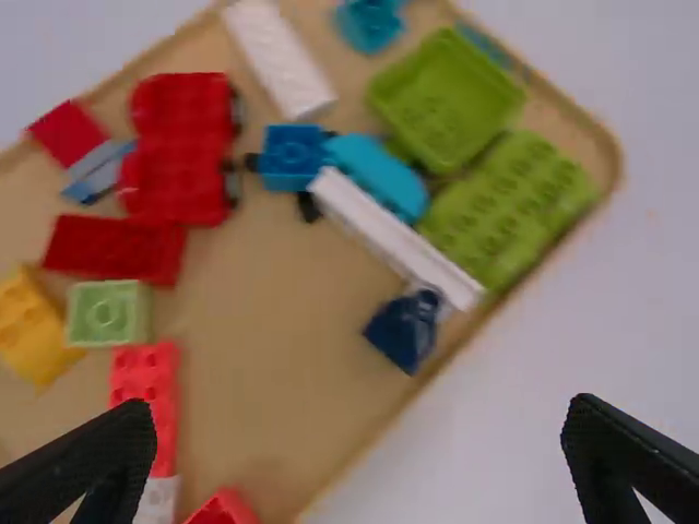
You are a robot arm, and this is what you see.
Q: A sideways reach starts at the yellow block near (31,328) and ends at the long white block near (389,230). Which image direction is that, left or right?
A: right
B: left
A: A
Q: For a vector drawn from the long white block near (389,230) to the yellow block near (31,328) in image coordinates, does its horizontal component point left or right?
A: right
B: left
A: B
